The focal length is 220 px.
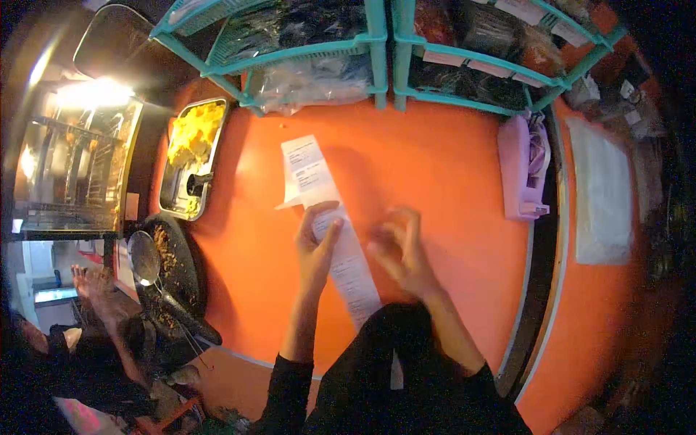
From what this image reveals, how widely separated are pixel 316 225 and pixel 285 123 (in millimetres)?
247

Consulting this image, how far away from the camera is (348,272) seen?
35.6 centimetres

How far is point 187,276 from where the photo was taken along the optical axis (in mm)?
433

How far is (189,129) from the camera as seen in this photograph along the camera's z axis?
42.4 centimetres

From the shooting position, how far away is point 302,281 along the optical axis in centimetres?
31.8

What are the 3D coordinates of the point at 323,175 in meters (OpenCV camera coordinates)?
(-0.037, -0.079, 0.368)

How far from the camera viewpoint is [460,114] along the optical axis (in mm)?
369

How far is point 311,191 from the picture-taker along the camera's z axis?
36.6cm

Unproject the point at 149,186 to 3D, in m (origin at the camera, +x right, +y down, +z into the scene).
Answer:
(-0.590, -0.108, 0.464)

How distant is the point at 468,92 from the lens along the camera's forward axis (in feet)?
1.100

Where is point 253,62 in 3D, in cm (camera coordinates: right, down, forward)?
(-14.8, -25.8, 26.6)

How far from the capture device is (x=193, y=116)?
436mm

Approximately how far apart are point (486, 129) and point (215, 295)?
71.2 centimetres

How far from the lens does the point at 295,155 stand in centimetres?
37.1
